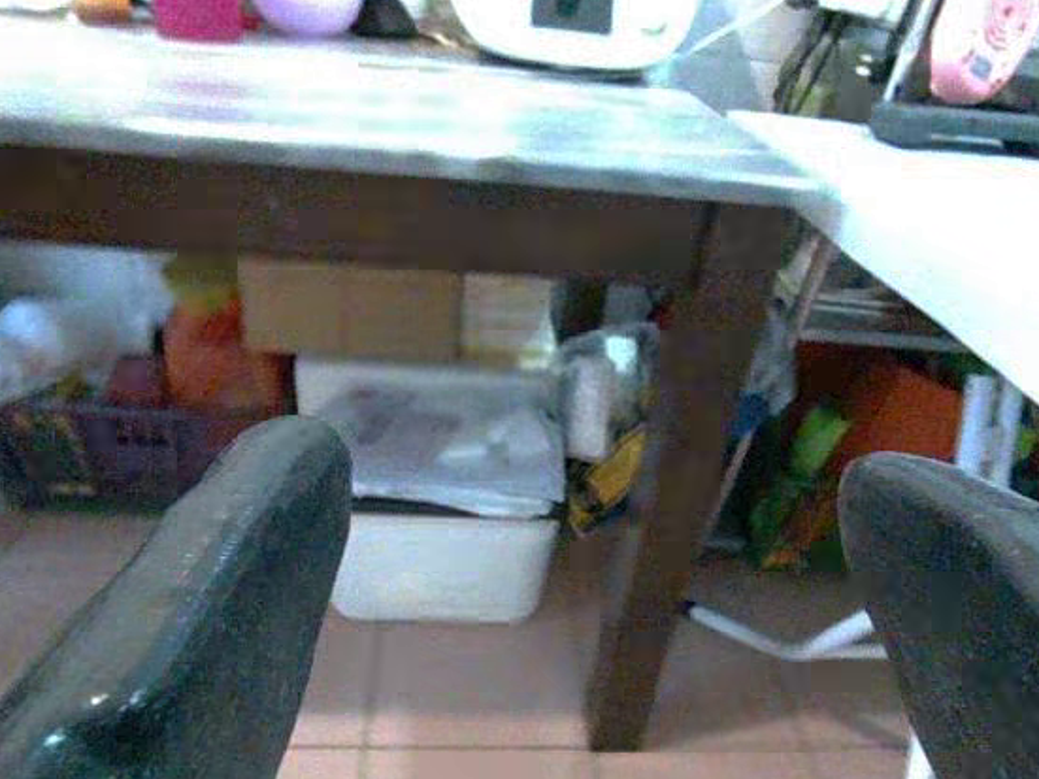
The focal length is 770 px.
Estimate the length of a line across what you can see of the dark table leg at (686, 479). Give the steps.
Real size: about 7.0 cm
Edges: (644, 468), (715, 488)
Size in the image = sqrt((715 - 644)^2 + (488 - 468)^2) = 74 px
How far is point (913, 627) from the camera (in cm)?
8.6
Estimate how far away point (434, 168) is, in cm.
51.2
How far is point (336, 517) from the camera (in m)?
0.095
